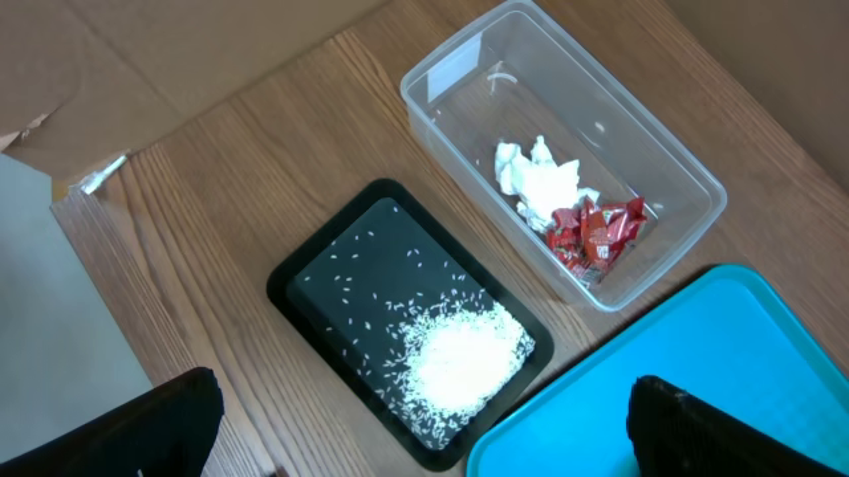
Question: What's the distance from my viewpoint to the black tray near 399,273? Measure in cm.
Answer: roughly 49.5 cm

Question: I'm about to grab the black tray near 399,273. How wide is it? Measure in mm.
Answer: roughly 197 mm

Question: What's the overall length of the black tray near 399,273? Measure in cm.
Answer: roughly 28.9 cm

